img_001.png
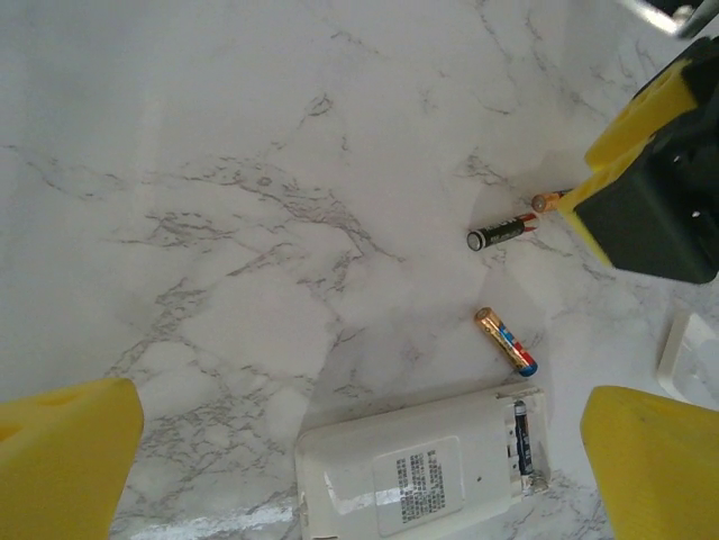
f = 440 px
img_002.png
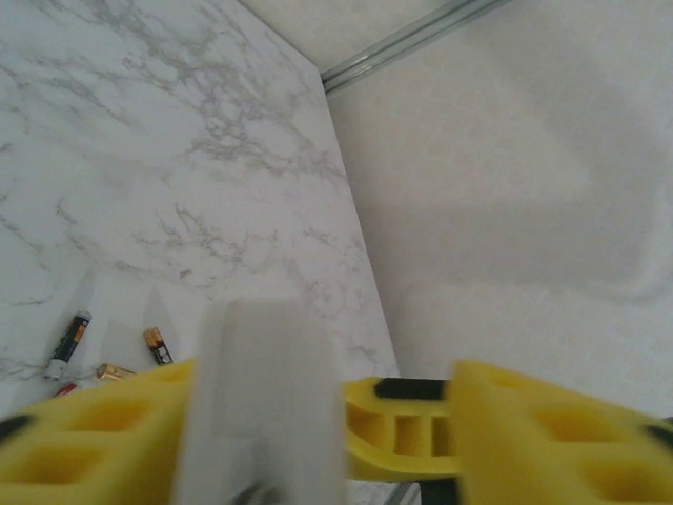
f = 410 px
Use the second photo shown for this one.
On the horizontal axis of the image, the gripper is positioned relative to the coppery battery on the right.
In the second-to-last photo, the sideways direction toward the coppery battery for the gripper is right.
